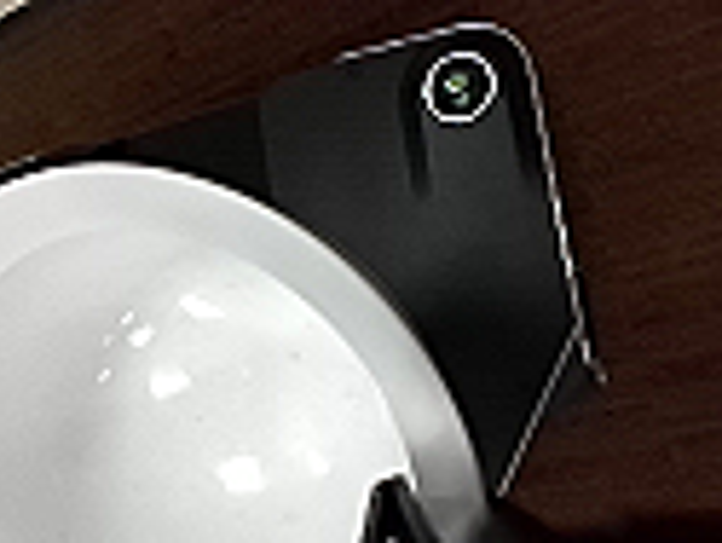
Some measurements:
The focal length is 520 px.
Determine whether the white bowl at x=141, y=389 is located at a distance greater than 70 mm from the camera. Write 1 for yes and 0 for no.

1

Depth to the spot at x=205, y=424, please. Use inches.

6.5

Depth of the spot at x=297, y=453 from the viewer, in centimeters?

16.0

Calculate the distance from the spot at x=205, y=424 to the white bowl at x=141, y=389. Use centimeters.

2.4

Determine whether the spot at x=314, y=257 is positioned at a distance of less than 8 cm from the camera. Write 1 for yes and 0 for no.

0

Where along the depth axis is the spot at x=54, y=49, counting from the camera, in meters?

0.835

